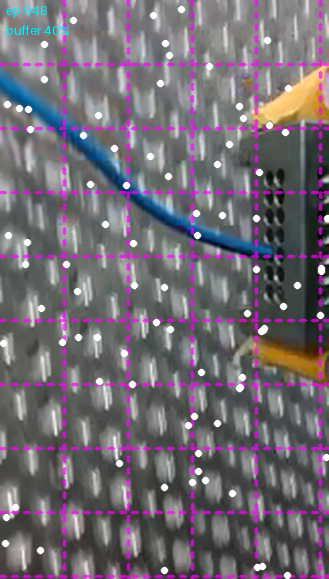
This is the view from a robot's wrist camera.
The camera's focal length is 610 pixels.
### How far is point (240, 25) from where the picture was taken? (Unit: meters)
0.245 m

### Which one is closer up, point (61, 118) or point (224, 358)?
point (61, 118)

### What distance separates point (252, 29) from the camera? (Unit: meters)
0.248 m

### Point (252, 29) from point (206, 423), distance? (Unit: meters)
0.165 m

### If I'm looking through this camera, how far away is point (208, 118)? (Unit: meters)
0.241 m

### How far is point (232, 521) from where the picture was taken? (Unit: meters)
0.268 m

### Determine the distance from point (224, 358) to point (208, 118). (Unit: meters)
0.099 m

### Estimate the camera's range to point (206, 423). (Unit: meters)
0.255 m

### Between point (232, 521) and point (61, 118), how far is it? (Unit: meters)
0.180 m

